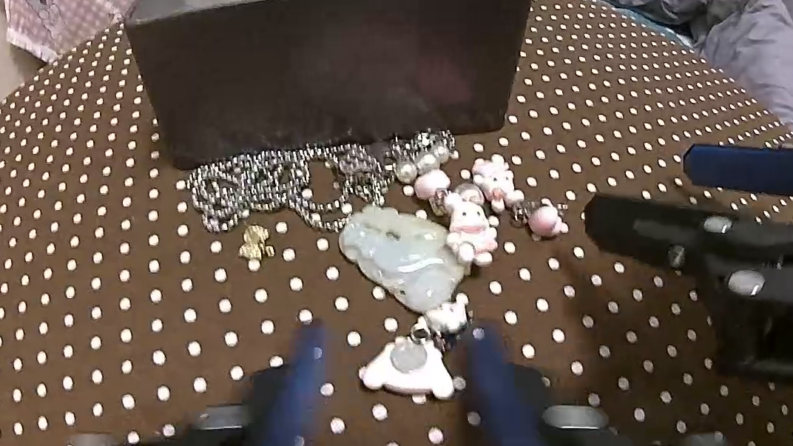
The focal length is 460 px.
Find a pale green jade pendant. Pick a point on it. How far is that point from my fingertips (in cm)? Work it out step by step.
Where the fingertips would meet: at (396, 337), depth ≈ 13.1 cm
Pale green jade pendant: at (404, 257), depth ≈ 14.2 cm
Ahead = object depth - fingertip depth = 14.2 - 13.1 = 1.1 cm
Right of the fingertips ≈ 0.3 cm
Down from the fingertips ≈ -2.3 cm
Distance = √(ahead² + right² + down²) = √(1.1² + 0.3² + (-2.3)²) = 2.6 cm
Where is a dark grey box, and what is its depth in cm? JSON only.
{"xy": [322, 57], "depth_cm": 14.7}
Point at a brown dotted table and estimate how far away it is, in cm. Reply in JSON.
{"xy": [27, 353], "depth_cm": 11.4}
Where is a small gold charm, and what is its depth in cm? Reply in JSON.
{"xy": [256, 242], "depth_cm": 14.6}
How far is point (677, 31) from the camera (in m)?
0.942
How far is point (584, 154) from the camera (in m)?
0.186
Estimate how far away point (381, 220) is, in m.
0.150
